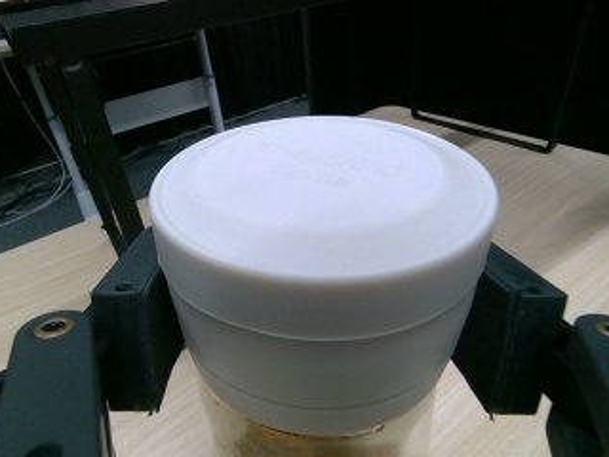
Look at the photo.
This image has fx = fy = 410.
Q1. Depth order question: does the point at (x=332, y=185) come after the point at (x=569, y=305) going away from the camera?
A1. no

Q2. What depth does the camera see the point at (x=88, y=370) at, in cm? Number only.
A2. 6

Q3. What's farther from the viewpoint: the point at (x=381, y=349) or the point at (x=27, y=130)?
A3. point at (x=27, y=130)

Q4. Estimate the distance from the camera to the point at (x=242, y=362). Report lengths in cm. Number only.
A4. 7

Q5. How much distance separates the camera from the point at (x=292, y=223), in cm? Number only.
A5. 6

